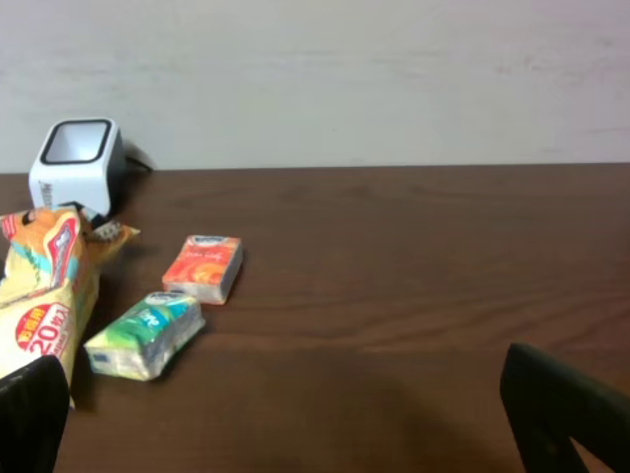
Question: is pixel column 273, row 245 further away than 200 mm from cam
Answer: yes

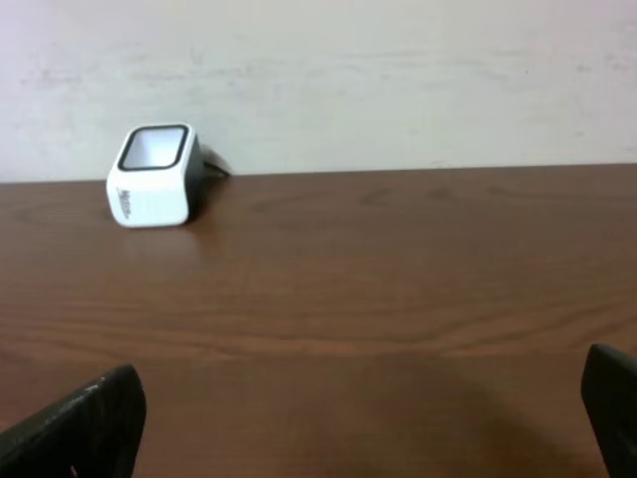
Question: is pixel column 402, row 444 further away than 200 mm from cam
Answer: yes

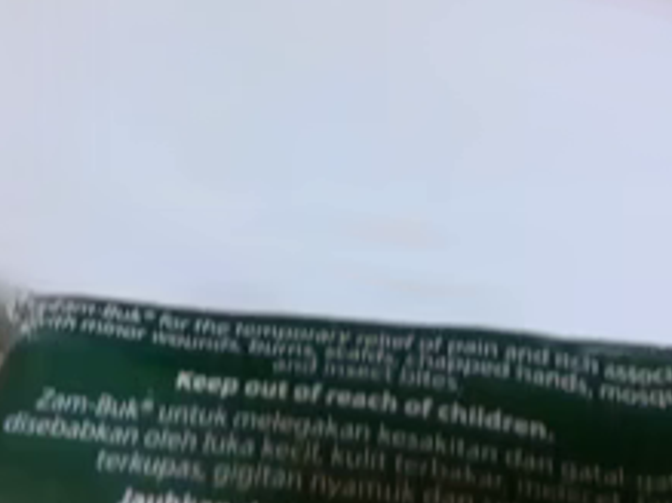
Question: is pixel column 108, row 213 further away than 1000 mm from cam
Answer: no

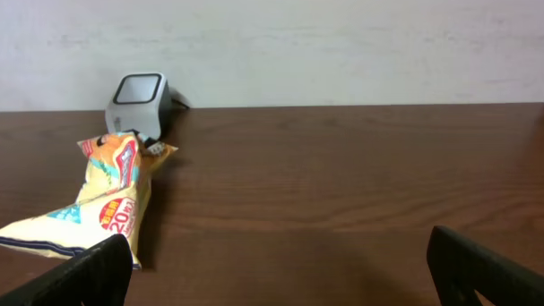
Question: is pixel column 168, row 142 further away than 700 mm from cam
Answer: no

